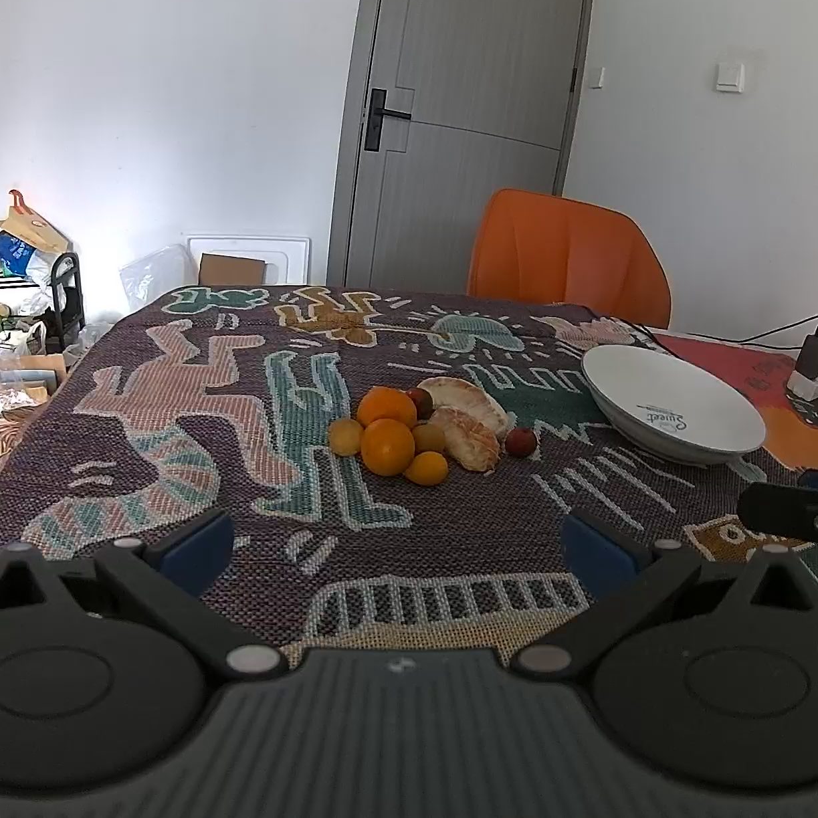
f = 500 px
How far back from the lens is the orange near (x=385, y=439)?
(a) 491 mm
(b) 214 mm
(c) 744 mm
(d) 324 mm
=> (d)
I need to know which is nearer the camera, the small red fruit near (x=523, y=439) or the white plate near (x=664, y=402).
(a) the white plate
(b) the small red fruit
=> (b)
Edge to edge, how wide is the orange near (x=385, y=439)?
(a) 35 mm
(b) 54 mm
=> (a)
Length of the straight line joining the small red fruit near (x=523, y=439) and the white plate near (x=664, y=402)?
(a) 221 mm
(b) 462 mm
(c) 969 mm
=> (a)
